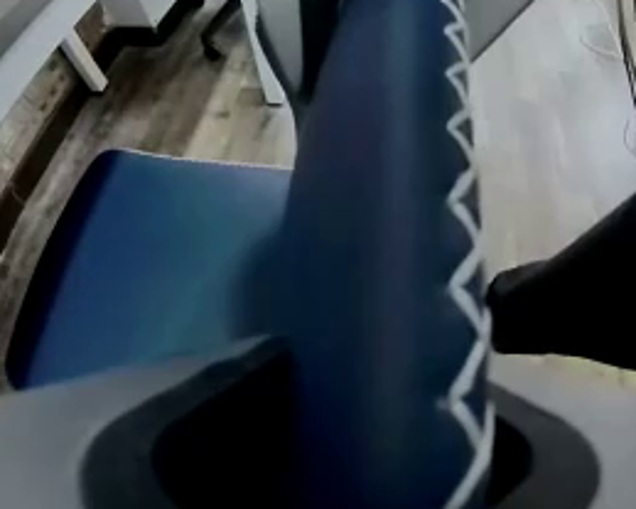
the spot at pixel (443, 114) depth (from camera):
8 cm
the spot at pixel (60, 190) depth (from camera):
100 cm
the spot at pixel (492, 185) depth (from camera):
90 cm
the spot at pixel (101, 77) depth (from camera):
109 cm
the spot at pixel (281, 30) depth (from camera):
11 cm
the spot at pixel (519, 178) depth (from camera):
89 cm
